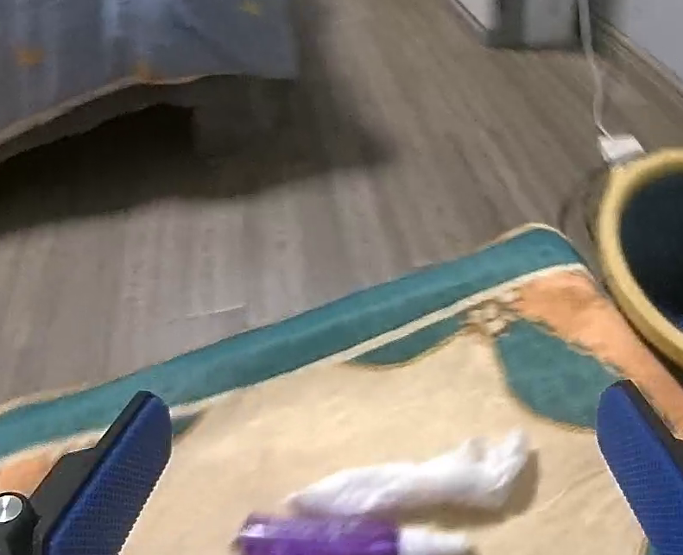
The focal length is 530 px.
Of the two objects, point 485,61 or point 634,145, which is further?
point 485,61

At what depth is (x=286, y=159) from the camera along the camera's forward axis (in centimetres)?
92.9

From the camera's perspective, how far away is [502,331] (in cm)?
35.7

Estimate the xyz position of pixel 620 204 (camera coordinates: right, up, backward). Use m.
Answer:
(0.228, 0.058, -0.392)

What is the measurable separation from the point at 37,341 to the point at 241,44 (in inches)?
22.03

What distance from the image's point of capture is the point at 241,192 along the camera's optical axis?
88.4 centimetres

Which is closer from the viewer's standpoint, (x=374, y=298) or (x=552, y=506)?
(x=552, y=506)

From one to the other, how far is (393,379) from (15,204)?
97.5 cm

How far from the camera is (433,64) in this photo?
1104mm

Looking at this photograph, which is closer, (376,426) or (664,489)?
(664,489)

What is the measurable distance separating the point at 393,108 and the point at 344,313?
0.717 metres

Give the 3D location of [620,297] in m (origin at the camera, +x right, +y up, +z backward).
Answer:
(0.197, -0.016, -0.341)

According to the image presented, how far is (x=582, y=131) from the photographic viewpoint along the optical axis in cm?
88.2

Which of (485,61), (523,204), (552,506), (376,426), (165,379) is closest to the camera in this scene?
(552,506)

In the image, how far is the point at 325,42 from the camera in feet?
4.069

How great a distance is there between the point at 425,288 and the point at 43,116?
77.9 centimetres

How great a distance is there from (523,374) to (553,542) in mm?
116

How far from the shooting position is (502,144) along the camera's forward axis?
88.2 centimetres

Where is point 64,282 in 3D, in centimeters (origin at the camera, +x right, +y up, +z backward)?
(-46.3, -1.4, -80.2)

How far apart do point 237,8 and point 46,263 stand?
541mm

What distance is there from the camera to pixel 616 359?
328mm

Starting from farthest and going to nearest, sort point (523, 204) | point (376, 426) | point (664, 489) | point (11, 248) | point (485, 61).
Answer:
1. point (485, 61)
2. point (11, 248)
3. point (523, 204)
4. point (376, 426)
5. point (664, 489)

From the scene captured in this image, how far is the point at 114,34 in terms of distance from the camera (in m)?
0.722
